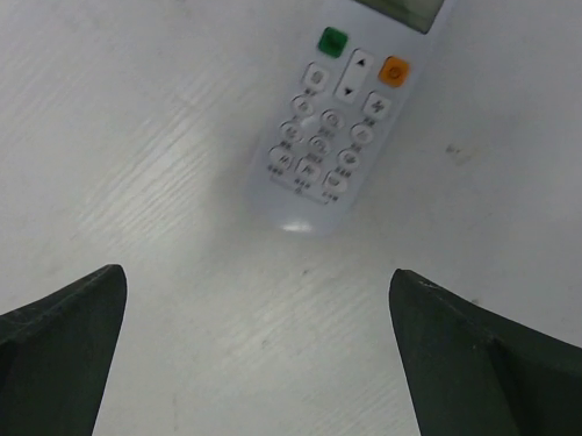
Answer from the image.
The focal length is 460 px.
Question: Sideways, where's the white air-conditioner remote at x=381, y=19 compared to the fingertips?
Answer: 1.9 inches to the right

